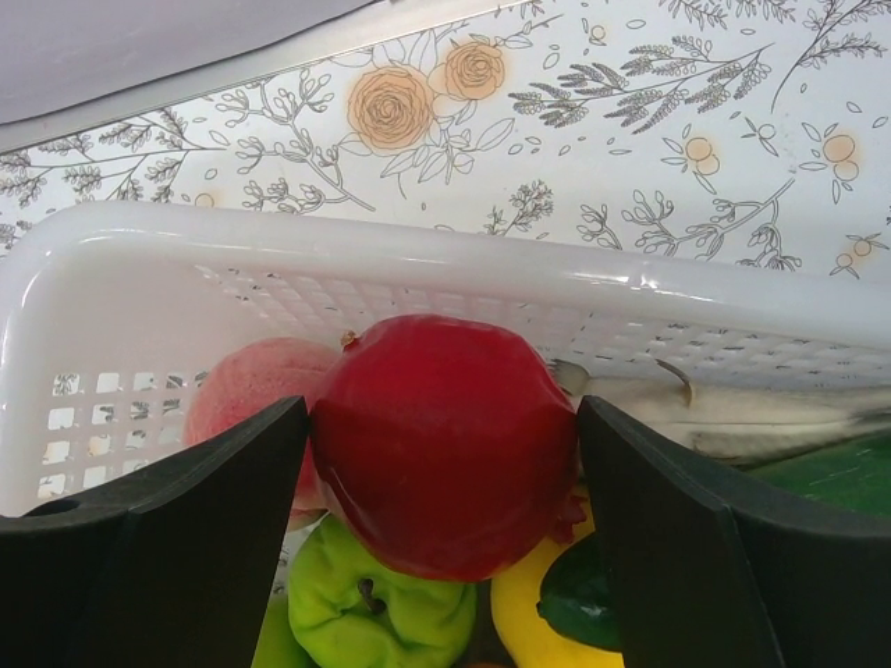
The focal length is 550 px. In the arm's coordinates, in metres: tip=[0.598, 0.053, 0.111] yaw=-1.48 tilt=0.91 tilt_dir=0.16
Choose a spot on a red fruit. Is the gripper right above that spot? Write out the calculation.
Red fruit: pixel (439, 419)
Going straight down, the gripper lands at: (440, 410)
Offset right in the image ≈ 0.001 m
Offset up in the image ≈ 0.000 m
Image right, in the arm's axes = (cos(yaw), sin(yaw)) = (cos(-1.48), sin(-1.48)) = (0.091, -0.996)
Image up, in the arm's axes = (-sin(yaw), cos(yaw)) = (0.996, 0.091)
Move = offset right * image right + offset up * image up = 0.001 * (0.091, -0.996) + 0.000 * (0.996, 0.091) = (0.000, -0.001) m
New position = tip + move = (0.598, 0.053) + (0.000, -0.001) = (0.598, 0.052) m
Distance to move = sqrt(0.000^2 + (-0.001)^2) = 0.001 m
Lined up (within 0.02 m)? 0.001 < 0.02, so yes
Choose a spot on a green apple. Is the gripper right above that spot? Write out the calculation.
Green apple: pixel (376, 613)
Going straight down, the gripper lands at: (440, 410)
Offset right in the image ≈ -0.023 m
Offset up in the image ≈ -0.067 m
Image right, in the arm's axes = (cos(yaw), sin(yaw)) = (cos(-1.48), sin(-1.48)) = (0.091, -0.996)
Image up, in the arm's axes = (-sin(yaw), cos(yaw)) = (0.996, 0.091)
Move = offset right * image right + offset up * image up = -0.023 * (0.091, -0.996) + (-0.067) * (0.996, 0.091) = (-0.069, 0.017) m
New position = tip + move = (0.598, 0.053) + (-0.069, 0.017) = (0.529, 0.070) m
Distance to move = sqrt((-0.069)^2 + 0.017^2) = 0.071 m
Lined up (within 0.02 m)? 0.071 >= 0.02, so no
